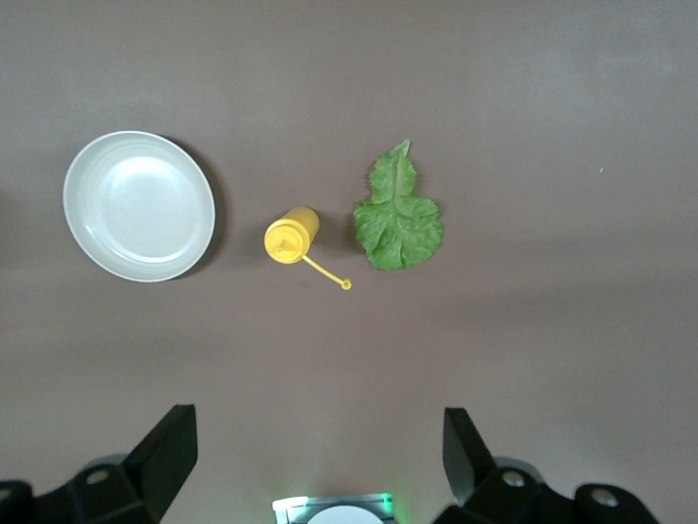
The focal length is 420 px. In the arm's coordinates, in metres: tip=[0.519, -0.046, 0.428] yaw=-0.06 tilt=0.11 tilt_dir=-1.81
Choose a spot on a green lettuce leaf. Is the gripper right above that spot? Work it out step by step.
Green lettuce leaf: at (398, 224)
Spot straight below the gripper: (346, 238)
Offset right in the picture ≈ 0.070 m
Offset up in the picture ≈ 0.021 m
Picture right, in the arm's axes = (cos(yaw), sin(yaw)) = (cos(-0.06), sin(-0.06)) = (0.998, -0.060)
Picture up, in the arm's axes = (-sin(yaw), cos(yaw)) = (0.060, 0.998)
Move = offset right × picture right + offset up × picture up = 0.070 × (0.998, -0.060) + 0.021 × (0.060, 0.998) = (0.071, 0.017) m
Goal = tip + move = (0.519, -0.046) + (0.071, 0.017) = (0.590, -0.029) m
Distance to move = √(0.071² + 0.017²) = 0.073 m
Lined up (within 0.02 m)? 0.073 ≥ 0.02, so no
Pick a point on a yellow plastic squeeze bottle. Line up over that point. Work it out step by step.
Yellow plastic squeeze bottle: at (289, 237)
Spot straight below the gripper: (346, 238)
Offset right in the picture ≈ -0.054 m
Offset up in the picture ≈ 0.027 m
Picture right, in the arm's axes = (cos(yaw), sin(yaw)) = (cos(-0.06), sin(-0.06)) = (0.998, -0.060)
Picture up, in the arm's axes = (-sin(yaw), cos(yaw)) = (0.060, 0.998)
Move = offset right × picture right + offset up × picture up = -0.054 × (0.998, -0.060) + 0.027 × (0.060, 0.998) = (-0.052, 0.030) m
Goal = tip + move = (0.519, -0.046) + (-0.052, 0.030) = (0.467, -0.016) m
Distance to move = √((-0.052)² + 0.030²) = 0.060 m
Lined up before moving (within 0.02 m)? 0.060 ≥ 0.02, so no
